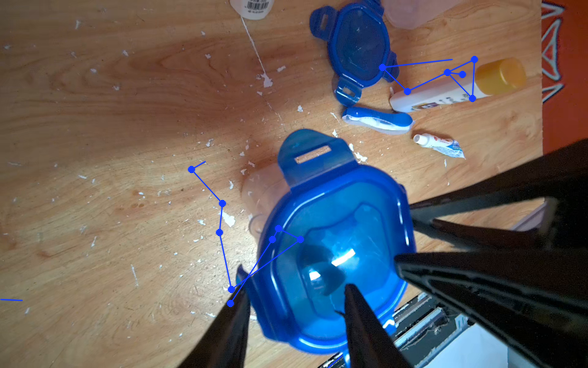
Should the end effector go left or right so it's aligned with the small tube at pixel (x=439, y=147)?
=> Right
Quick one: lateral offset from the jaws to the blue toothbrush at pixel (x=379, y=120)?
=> Right by 10.1 centimetres
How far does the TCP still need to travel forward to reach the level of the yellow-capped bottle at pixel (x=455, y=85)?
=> About 15.2 centimetres
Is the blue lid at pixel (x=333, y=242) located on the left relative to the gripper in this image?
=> No
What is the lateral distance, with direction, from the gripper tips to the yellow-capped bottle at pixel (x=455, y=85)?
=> Right by 15.2 centimetres
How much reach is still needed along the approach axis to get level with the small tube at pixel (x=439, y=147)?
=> About 21.9 centimetres
